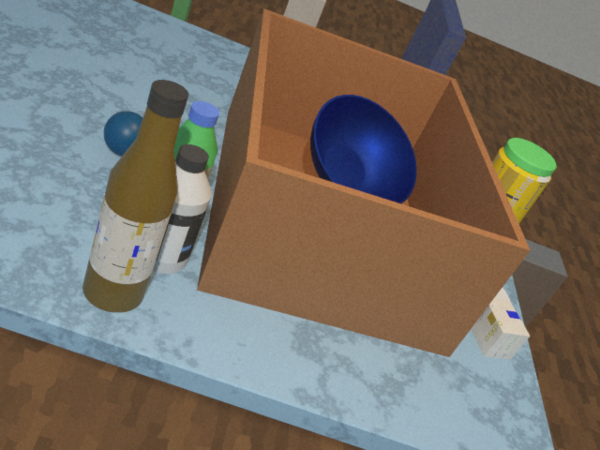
From this vantage point, how far off is the spot at pixel (x=219, y=121)? Reply in plain English.

0.991 metres.

Camera-to-bowl near (x=363, y=148) range? Reply in plain English.

Maybe 0.895 metres.

What's the depth to the bottle near (x=137, y=206)? Reply in plain English.

About 0.565 metres from the camera.

Which object, the spot at pixel (x=285, y=73) or the spot at pixel (x=321, y=319), has more distance to the camera? Reply in plain English.

It's the spot at pixel (x=285, y=73).

How far away from the viewer does the ball near (x=122, y=130) sit? Reply in plain English.

Its depth is about 0.799 metres.

Tell me the distance from the viewpoint to the spot at pixel (x=299, y=138). Reply in plain English.

Approximately 1.034 metres.

Distance of the spot at pixel (x=541, y=166) from the lens? Reply in plain English.

Approximately 0.915 metres.

